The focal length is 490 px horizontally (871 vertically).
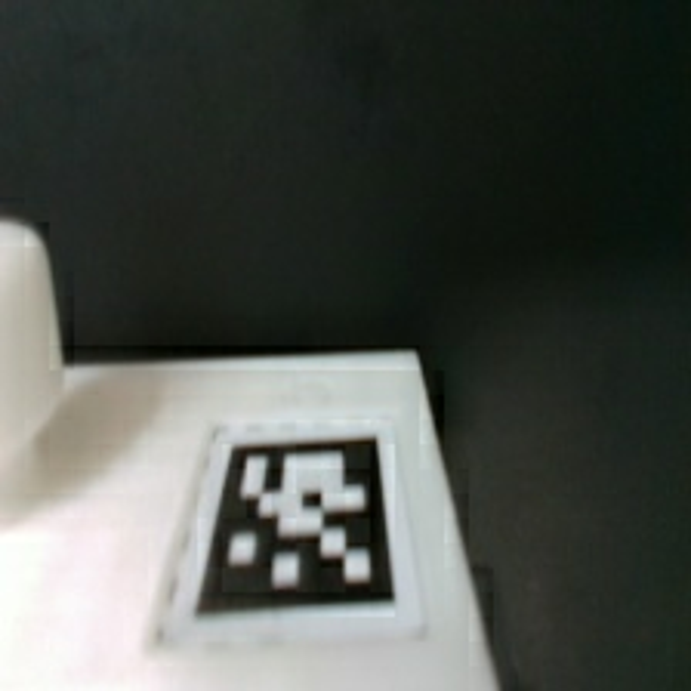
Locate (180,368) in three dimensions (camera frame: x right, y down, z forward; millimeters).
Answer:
(-29, 3, 84)

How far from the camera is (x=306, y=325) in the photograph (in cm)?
8.8

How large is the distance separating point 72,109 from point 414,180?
0.185ft

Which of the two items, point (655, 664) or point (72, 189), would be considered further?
point (655, 664)

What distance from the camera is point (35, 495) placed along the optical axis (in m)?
0.063

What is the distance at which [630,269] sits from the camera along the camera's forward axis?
0.289 feet

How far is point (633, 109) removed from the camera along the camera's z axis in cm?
8.2

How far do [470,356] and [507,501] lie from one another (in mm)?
20

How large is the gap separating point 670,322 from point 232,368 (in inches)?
3.15

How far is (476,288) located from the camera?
8.8cm

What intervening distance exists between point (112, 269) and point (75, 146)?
1.2 cm

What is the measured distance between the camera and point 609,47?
80 mm

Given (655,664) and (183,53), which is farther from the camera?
(655,664)

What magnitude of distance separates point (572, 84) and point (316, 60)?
1.67 inches

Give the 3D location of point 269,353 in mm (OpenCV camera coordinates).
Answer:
(-15, 1, 89)

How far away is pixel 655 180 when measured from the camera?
0.085 meters

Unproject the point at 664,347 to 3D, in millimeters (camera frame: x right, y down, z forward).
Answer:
(59, 1, 92)

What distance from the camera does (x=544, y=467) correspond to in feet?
0.314

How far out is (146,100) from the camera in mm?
79

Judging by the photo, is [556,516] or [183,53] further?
[556,516]

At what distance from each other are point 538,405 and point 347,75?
0.050 m
